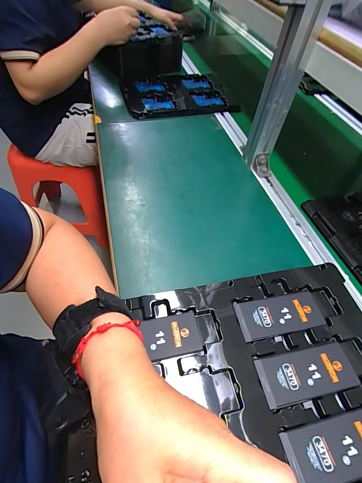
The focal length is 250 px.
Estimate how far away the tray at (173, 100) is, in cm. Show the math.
Edge pixels: (123, 99), (228, 91)
Actual size: about 29.4 cm
Size in the image = sqrt((228 - 123)^2 + (99 - 91)^2) = 105 px
Depth = focal length * actual size / size in the image = 250 * 29.4 / 105 = 70.0 cm
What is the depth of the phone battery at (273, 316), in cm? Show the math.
Edge pixels: (239, 323), (318, 305)
Actual size: about 9.3 cm
Size in the image = sqrt((318 - 239)^2 + (323 - 305)^2) = 81 px
Depth = focal length * actual size / size in the image = 250 * 9.3 / 81 = 28.7 cm
